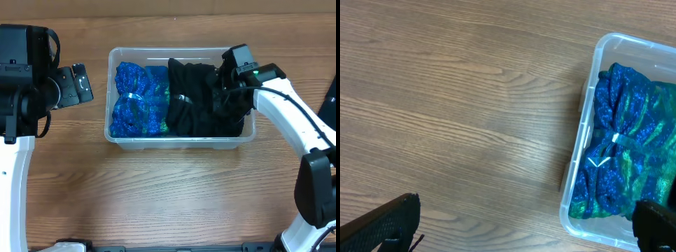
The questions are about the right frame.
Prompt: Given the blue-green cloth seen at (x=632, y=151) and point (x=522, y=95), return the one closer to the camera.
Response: The blue-green cloth seen at (x=632, y=151) is nearer.

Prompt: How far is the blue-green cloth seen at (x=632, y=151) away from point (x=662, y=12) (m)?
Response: The distance is about 0.359 meters.

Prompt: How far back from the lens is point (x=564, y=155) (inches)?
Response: I'd say 16.4 inches.

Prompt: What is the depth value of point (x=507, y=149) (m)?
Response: 0.424 meters from the camera.

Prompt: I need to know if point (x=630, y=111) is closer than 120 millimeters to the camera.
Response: no

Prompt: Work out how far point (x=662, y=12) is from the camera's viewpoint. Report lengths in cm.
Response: Looks like 45.0 centimeters.

